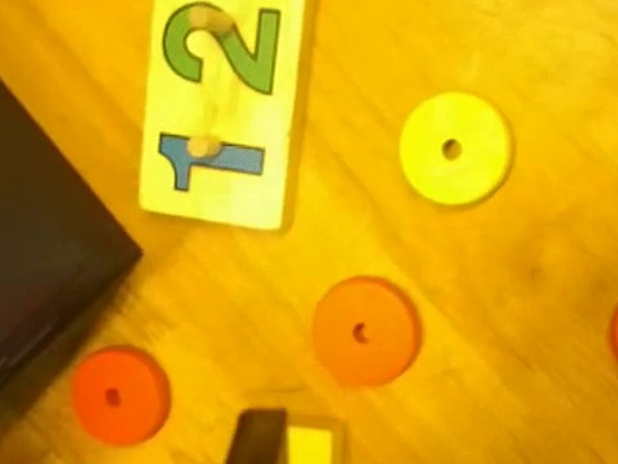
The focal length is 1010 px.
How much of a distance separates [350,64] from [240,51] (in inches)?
1.46

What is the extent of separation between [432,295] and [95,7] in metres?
0.159

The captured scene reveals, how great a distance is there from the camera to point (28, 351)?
0.375 meters

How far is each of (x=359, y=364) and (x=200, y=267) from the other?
0.230 feet

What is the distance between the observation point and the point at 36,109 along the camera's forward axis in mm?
385

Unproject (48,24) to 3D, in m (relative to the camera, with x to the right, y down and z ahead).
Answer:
(-0.094, -0.075, 0.381)

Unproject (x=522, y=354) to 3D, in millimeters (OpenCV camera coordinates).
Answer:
(72, 41, 335)

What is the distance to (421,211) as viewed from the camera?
1.123ft

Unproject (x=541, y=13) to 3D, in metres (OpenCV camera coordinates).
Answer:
(0.075, -0.070, 0.325)

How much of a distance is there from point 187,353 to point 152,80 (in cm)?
9.8

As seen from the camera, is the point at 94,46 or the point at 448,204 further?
the point at 94,46

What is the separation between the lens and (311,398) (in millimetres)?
360

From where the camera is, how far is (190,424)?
376 millimetres

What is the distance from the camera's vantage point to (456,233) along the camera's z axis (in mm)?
339

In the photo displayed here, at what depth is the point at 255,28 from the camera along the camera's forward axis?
34.3 centimetres

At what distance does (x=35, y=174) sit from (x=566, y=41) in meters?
0.182

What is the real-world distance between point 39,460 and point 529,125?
8.95 inches

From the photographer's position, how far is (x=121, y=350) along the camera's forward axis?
37.4cm

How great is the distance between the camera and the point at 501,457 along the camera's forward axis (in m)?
0.339
